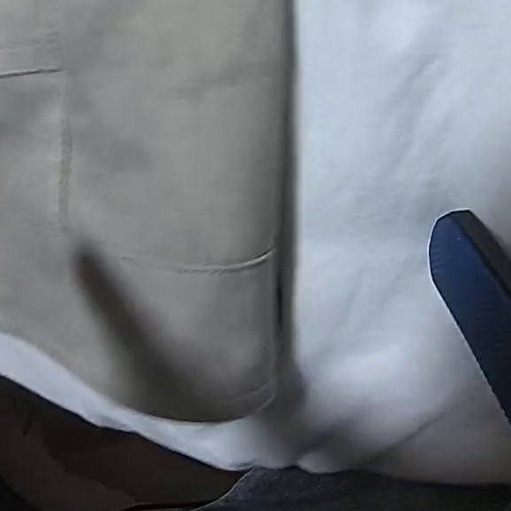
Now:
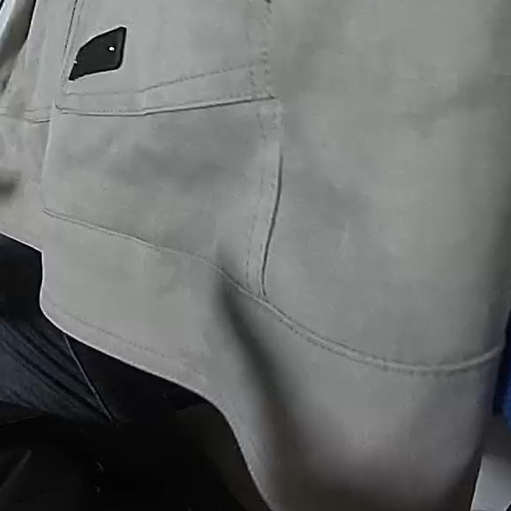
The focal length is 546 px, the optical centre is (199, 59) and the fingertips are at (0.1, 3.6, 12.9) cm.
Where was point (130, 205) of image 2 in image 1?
out of view
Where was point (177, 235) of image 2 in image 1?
out of view
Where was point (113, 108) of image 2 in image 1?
out of view
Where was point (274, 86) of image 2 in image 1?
[61, 60]
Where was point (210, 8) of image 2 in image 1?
out of view
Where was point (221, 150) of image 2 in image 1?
[7, 114]
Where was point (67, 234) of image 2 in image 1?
out of view
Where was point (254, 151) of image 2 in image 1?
[39, 114]
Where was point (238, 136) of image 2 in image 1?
[25, 102]
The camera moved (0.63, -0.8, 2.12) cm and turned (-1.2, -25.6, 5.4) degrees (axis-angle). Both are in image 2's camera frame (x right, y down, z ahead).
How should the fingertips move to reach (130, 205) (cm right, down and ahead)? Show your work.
Match in image 1: out of view, so can't triangulate
Depth ≈ 16.4 cm
Right of the camera = (x - centre x) · depth / focal length = (130 - 199) · 16.4 / 546 = -2.1 cm
Down from the camera = (y - centre y) · depth / focal length = (205 - 59) · 16.4 / 546 = 4.4 cm
Offset = (right, down, depth) - fingertips = (-2.1, 4.4, 16.4) - (0.1, 3.6, 12.9) = (-2.2, 0.8, 3.5) cm
Between the fingers? no
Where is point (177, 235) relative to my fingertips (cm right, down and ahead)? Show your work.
Match in image 1: out of view, so can't triangulate
Depth ≈ 14.3 cm
Right of the camera ≈ -0.6 cm
Down from the camera ≈ 4.8 cm
Offset = (right, down, depth) - fingertips = (-0.6, 4.8, 14.3) - (0.1, 3.6, 12.9) = (-0.7, 1.2, 1.4) cm
Between the fingers? maybe
